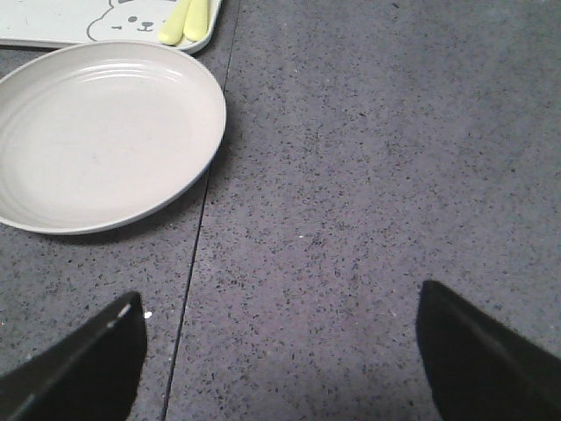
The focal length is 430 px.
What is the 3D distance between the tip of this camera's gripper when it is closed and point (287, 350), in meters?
0.142

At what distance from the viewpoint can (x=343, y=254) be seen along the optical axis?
284 millimetres

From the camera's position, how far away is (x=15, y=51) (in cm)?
41.8

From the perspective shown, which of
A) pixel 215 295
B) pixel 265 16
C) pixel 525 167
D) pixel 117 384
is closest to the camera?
pixel 117 384

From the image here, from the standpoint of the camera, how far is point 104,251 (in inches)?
11.40

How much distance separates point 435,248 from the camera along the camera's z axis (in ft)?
0.938

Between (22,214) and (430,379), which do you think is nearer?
(430,379)

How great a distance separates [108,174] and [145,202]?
0.141 ft

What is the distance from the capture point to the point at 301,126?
355 mm

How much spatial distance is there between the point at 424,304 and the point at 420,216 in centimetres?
20.4

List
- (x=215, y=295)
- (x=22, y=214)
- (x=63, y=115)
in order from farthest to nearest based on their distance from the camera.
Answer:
(x=63, y=115) → (x=22, y=214) → (x=215, y=295)

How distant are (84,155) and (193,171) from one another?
0.092 m

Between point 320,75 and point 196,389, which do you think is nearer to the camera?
point 196,389

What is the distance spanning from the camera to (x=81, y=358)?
0.081 metres

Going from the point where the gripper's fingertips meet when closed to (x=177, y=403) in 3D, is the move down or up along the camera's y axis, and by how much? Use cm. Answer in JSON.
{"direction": "down", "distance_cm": 7.7}

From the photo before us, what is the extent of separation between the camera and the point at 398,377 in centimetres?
23.9

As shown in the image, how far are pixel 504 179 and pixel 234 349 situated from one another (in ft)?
0.747

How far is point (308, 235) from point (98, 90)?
0.762 feet

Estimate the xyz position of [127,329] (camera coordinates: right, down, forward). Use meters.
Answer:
(-0.036, 0.029, 0.099)

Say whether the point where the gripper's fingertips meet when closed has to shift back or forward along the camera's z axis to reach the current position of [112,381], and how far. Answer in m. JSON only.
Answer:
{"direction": "back", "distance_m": 0.025}

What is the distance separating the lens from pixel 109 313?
3.88 inches

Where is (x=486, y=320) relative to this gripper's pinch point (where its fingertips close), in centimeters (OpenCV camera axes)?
(4.3, -0.6, -2.5)

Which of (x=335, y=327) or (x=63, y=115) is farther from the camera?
(x=63, y=115)

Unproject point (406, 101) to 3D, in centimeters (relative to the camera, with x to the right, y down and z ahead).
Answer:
(10.6, -8.6, 37.0)

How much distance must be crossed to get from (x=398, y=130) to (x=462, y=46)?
0.441ft

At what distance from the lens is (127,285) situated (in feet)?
0.900

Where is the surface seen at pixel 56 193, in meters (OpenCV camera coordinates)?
(-0.166, -0.006, 0.316)
